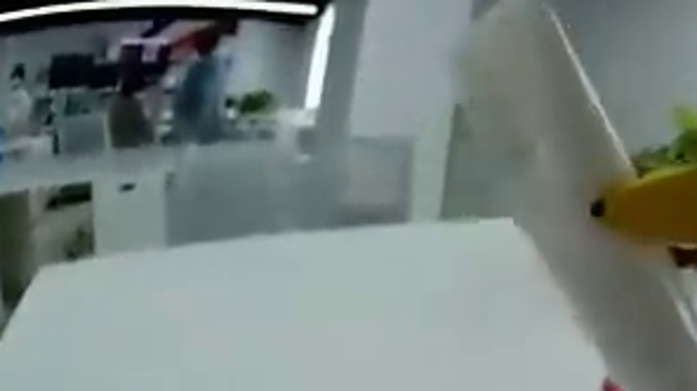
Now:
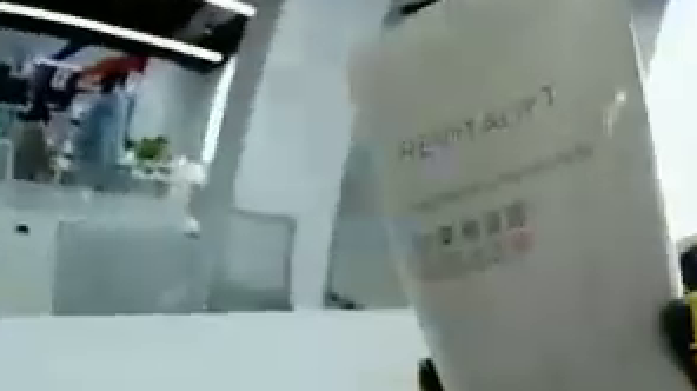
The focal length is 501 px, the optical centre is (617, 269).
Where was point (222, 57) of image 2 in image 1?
[318, 9]
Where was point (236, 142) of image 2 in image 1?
[346, 80]
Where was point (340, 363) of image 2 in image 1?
[470, 262]
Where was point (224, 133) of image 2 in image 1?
[330, 75]
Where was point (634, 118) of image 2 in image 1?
moved
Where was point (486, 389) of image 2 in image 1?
moved
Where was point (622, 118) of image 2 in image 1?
moved
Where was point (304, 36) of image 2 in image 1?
out of view
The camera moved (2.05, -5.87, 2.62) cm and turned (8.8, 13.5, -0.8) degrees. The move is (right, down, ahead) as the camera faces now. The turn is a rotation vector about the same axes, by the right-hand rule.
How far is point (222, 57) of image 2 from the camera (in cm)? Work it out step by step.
In image 1: (318, 9)
Lens distortion: too large to triangulate
Depth ~ 344.2 cm
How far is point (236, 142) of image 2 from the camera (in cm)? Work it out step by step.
In image 1: (346, 80)
Lens distortion: too large to triangulate
Depth ~ 198.6 cm
